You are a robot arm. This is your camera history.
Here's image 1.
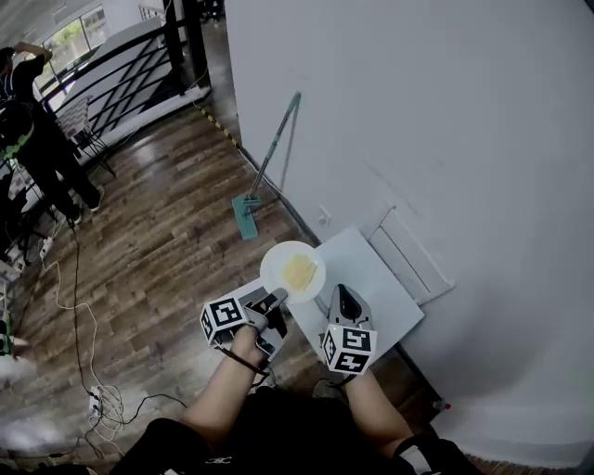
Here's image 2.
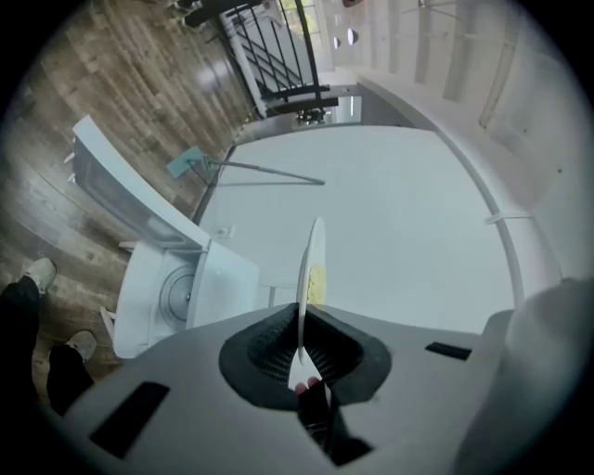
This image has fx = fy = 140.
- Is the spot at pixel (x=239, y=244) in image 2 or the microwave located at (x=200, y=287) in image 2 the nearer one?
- It's the microwave located at (x=200, y=287) in image 2.
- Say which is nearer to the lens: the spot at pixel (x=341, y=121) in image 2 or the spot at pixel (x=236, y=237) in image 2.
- The spot at pixel (x=236, y=237) in image 2 sits closer.
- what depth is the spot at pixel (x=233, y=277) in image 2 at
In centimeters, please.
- About 38.4 centimeters.
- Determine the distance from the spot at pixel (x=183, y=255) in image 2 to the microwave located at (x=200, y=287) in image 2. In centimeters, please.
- About 19.9 centimeters.
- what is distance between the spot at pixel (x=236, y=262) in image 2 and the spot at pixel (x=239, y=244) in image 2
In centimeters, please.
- About 31.9 centimeters, straight-line.
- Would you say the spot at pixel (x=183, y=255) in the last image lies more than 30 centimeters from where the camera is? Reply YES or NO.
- YES
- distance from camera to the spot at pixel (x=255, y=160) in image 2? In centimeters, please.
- Depth: 100.9 centimeters.
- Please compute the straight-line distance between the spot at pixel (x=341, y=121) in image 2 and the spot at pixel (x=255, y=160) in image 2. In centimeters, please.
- roughly 415.6 centimeters
